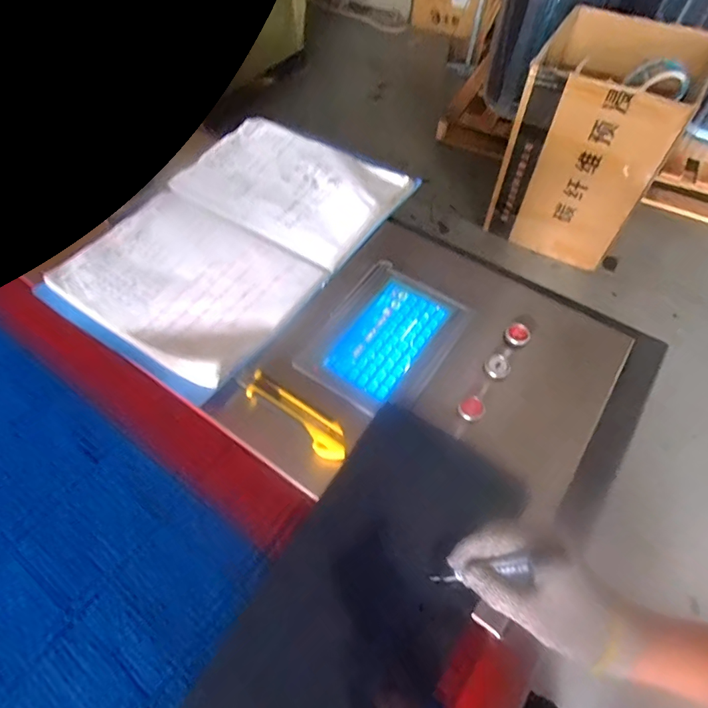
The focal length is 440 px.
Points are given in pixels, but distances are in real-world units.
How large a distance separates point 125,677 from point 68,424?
0.878 feet

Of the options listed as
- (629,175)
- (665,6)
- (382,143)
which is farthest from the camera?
(382,143)

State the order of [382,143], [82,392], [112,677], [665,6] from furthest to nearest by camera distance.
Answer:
[382,143]
[665,6]
[82,392]
[112,677]

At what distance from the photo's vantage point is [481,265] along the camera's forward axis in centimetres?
60.5

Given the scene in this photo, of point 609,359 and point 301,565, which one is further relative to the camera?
point 609,359

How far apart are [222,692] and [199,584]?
8.6 centimetres

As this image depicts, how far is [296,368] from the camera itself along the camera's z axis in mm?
514

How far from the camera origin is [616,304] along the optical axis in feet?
5.068

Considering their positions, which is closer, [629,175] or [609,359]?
[609,359]

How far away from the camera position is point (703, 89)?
1401 mm

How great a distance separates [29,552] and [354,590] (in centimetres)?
32.1

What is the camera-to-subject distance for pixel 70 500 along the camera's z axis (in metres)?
0.449

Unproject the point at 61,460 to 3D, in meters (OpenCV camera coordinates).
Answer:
(-0.318, 0.116, 0.477)

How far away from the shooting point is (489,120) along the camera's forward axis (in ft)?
6.296

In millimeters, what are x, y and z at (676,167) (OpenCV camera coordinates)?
(1292, -749, 1756)

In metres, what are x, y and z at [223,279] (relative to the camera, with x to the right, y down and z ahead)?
(-0.174, -0.100, 0.586)

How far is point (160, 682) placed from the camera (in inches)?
14.46

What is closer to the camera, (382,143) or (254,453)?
(254,453)

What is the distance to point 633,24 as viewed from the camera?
135.3 cm

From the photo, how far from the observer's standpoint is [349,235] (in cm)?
62.1

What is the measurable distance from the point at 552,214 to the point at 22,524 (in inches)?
62.84

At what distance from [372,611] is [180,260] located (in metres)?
0.497

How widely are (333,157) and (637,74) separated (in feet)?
4.405
